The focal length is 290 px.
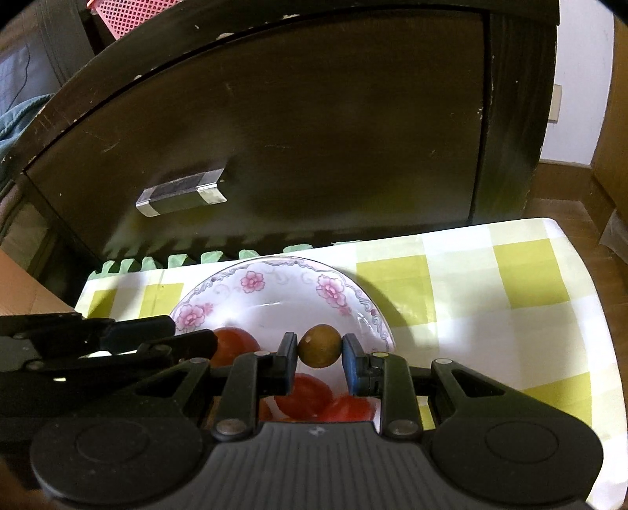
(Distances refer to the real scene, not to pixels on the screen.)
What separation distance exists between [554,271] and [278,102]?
0.758ft

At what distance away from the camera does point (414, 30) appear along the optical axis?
10.5cm

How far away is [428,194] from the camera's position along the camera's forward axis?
0.20 metres

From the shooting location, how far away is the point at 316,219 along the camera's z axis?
234 millimetres

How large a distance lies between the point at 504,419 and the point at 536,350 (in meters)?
0.14

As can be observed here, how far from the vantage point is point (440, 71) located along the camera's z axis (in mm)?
122

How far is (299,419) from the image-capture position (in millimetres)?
152

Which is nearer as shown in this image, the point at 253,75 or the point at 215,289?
the point at 253,75

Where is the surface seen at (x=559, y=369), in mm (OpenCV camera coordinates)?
(163, 65, 137)

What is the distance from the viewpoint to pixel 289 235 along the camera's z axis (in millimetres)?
253

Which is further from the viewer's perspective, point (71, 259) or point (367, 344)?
point (71, 259)

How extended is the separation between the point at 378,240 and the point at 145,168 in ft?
0.67

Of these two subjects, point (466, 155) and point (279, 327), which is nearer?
point (466, 155)

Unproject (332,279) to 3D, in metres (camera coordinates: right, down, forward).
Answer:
(0.010, 0.004, 0.196)

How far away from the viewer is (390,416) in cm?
6.3

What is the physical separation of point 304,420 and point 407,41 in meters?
0.21

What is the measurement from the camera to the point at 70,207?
24.5 centimetres
